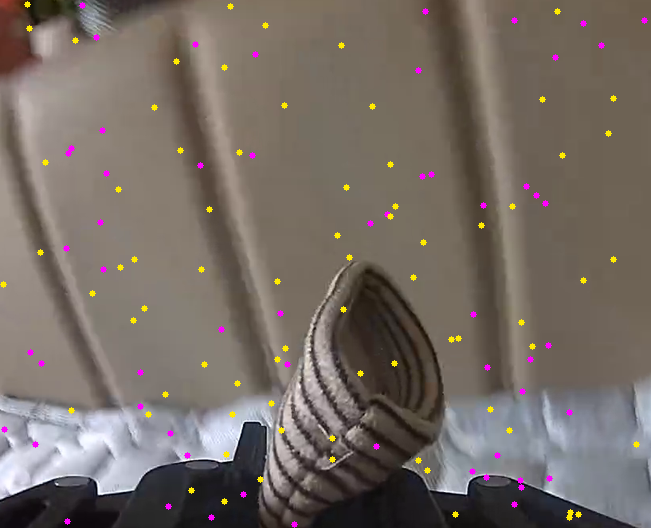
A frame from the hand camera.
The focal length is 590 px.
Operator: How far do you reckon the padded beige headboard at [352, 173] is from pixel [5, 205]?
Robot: 0.320 meters
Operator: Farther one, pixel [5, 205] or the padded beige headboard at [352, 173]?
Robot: Pixel [5, 205]
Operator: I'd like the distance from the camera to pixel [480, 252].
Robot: 0.369 meters
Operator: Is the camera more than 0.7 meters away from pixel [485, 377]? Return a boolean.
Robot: False
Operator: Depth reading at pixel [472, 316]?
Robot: 0.389 meters
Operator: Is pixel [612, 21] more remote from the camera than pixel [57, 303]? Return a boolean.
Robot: False
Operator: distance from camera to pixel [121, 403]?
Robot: 0.527 meters
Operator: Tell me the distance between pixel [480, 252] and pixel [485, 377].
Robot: 0.094 meters
